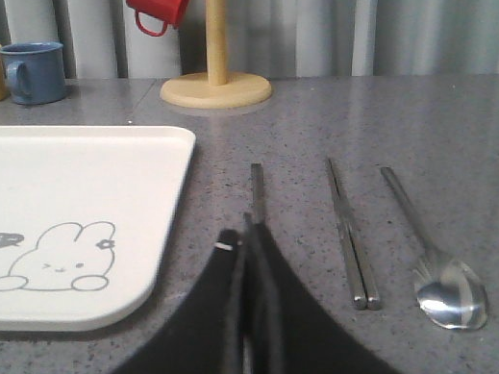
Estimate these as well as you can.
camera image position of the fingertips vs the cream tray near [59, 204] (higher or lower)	lower
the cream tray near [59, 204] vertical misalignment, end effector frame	down by 0.102 m
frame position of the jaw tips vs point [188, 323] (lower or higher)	higher
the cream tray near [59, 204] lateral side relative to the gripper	left
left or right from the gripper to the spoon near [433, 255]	right
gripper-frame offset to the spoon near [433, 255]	right by 0.115 m, down by 0.100 m, forward by 0.149 m
